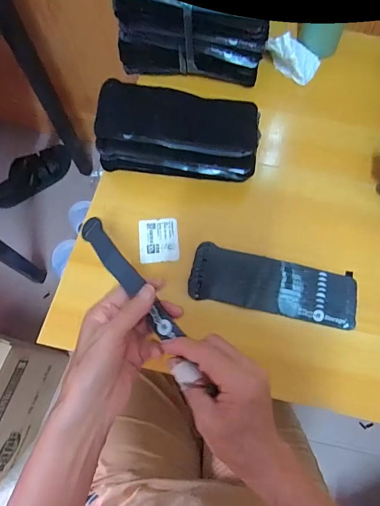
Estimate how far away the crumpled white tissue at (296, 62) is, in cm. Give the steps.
Edge pixels: (269, 38), (313, 77)
True span ≈ 8.9 cm
Span in the image = √((313 − 269)² + (77 − 38)²) = 59 px
Focal length ≈ 350 px
Distance from the camera = focal length × true span / span in the image = 350 × 8.9 / 59 = 52.8 cm
